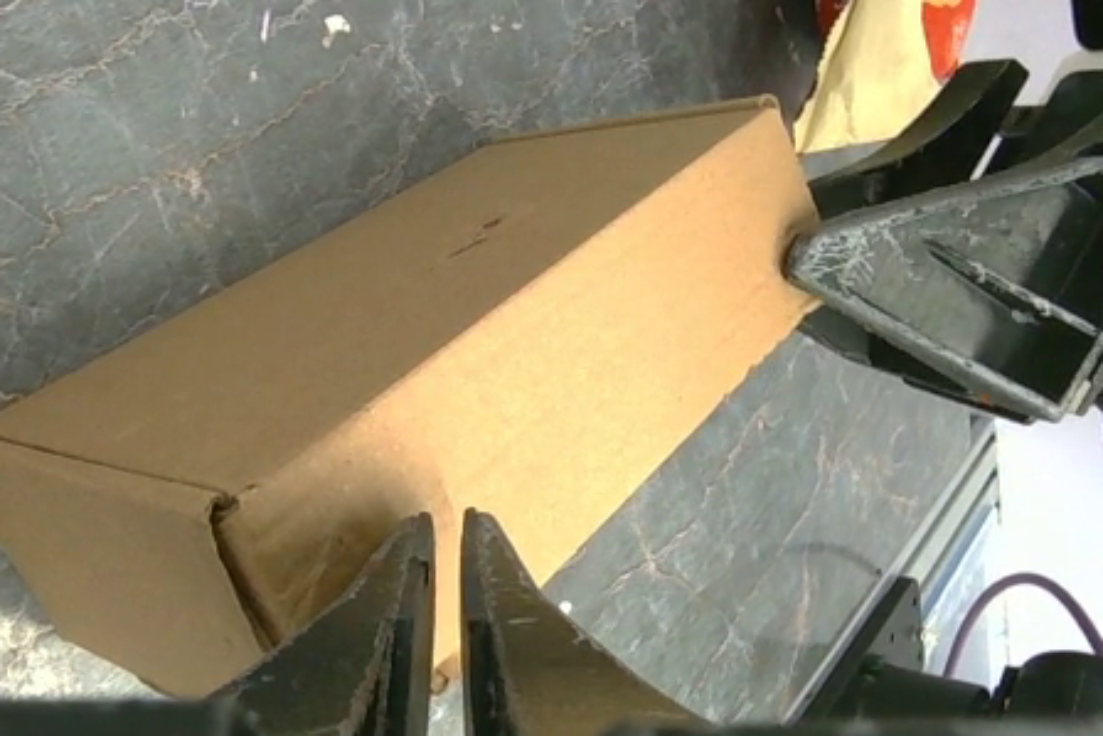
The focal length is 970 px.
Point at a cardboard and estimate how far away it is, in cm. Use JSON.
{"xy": [513, 338], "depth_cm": 16.8}
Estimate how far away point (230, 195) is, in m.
0.230
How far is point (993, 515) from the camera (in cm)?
73.9
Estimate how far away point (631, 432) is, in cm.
19.1
